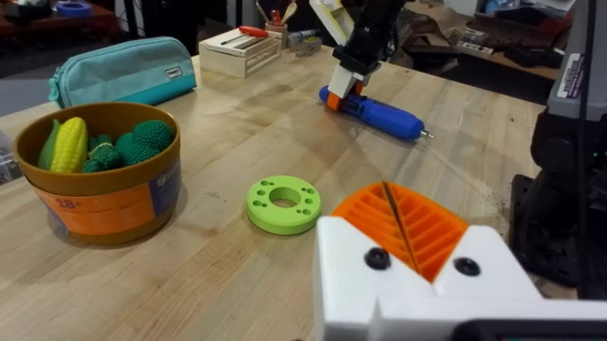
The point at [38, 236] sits 342 mm from the camera.
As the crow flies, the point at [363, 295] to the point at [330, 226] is 25 mm.
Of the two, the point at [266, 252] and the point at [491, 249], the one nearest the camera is the point at [491, 249].
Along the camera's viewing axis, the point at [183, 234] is 364 mm out.
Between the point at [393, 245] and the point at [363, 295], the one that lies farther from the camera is the point at [393, 245].
